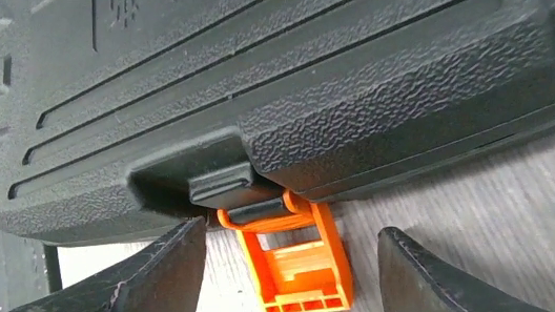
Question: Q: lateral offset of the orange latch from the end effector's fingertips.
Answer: 4 mm right

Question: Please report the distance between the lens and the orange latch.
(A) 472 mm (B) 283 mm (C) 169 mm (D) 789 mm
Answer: (C)

